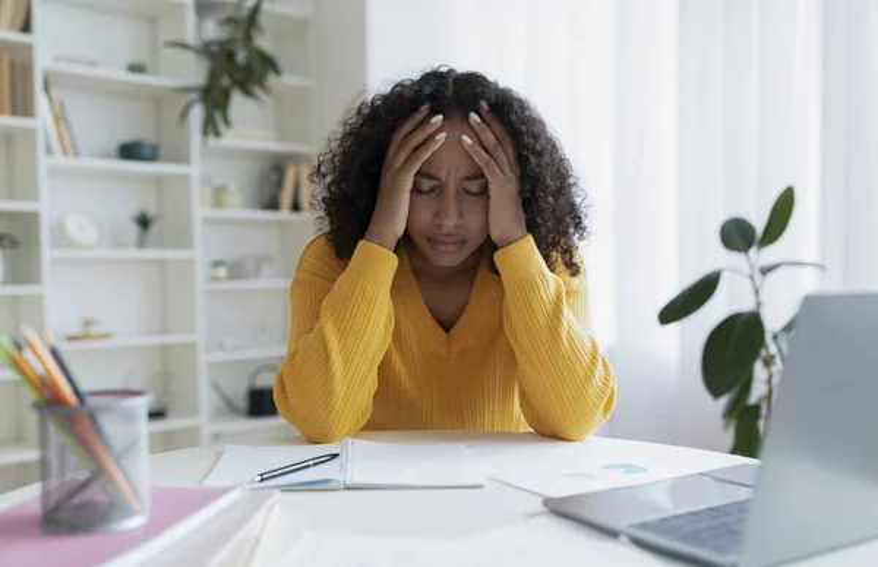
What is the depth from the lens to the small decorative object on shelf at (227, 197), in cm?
337.4
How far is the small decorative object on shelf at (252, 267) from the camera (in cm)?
347.1
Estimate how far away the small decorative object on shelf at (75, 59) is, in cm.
302.7
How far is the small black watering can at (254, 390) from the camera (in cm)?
342.6
